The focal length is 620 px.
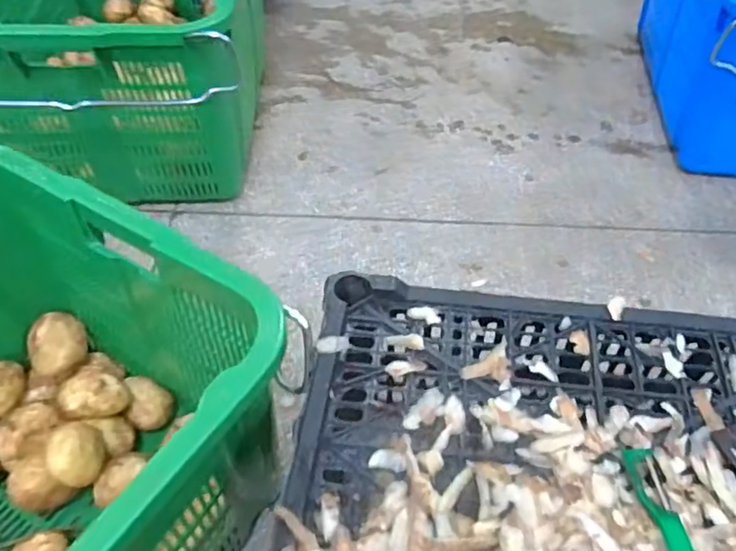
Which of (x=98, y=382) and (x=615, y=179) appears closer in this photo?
(x=98, y=382)

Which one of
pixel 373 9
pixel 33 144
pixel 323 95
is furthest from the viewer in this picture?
pixel 373 9

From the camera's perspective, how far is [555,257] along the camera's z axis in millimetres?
1053

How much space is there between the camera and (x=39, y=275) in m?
0.820

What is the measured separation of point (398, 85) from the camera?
1.385 meters

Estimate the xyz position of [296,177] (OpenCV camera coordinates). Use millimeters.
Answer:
(-129, -188, 1208)

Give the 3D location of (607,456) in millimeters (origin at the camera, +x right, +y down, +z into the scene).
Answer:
(216, 162, 534)

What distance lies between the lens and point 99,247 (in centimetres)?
70.5

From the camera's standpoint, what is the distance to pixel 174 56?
931 millimetres

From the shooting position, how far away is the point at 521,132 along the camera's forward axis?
4.135 feet

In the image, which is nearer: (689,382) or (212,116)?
(689,382)

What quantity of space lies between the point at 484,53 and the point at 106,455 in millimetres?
1160

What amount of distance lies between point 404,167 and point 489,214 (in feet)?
0.662

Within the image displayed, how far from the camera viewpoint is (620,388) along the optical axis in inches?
23.62

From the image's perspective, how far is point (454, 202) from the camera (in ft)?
3.780

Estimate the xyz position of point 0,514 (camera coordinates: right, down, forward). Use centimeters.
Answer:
(-44.4, 29.2, 81.1)

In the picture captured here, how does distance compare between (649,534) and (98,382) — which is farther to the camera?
(98,382)

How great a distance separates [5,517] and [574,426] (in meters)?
0.696

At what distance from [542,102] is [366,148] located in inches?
16.16

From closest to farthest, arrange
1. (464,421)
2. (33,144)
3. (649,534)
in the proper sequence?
(649,534) → (464,421) → (33,144)

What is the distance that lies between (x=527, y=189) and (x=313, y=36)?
70.7 centimetres

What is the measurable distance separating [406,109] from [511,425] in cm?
91.6

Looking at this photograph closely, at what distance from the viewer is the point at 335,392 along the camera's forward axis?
0.599 meters
